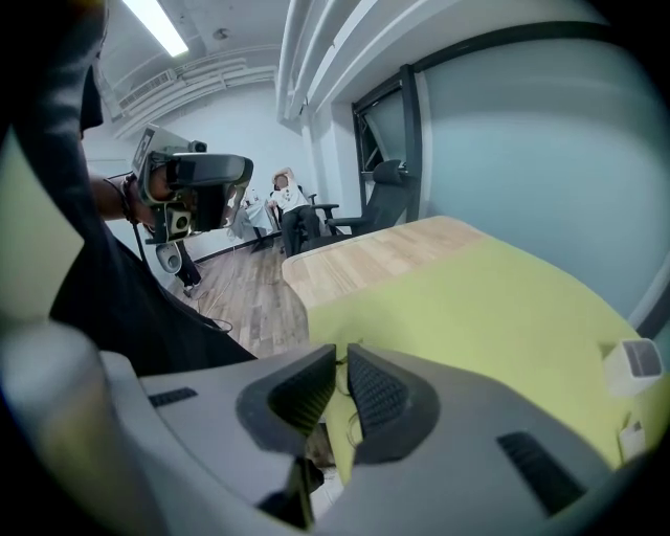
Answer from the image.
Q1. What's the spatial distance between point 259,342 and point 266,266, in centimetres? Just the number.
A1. 109.6

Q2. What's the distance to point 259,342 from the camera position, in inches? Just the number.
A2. 41.1

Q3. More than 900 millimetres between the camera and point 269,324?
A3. yes

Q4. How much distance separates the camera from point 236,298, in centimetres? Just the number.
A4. 147.0

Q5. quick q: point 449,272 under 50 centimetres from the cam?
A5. yes

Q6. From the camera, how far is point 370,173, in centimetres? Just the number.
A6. 166.4

